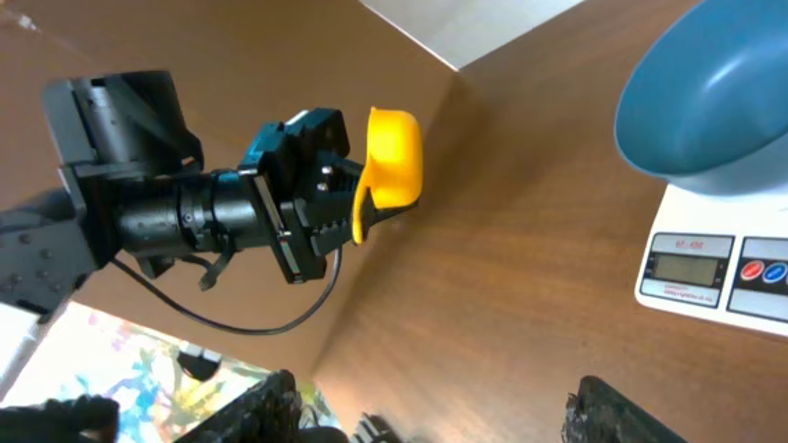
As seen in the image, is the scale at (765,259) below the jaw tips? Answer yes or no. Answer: No.
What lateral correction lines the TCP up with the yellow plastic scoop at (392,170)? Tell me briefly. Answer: Should be 2.9 cm left.
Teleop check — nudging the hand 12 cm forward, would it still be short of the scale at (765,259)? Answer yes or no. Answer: yes
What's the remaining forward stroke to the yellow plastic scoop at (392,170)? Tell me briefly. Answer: Approx. 18.8 cm.
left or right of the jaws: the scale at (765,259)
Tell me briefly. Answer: Right for the scale at (765,259).
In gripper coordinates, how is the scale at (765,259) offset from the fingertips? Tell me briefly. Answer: Move 22.1 cm right, 7.3 cm down and 19.8 cm forward.
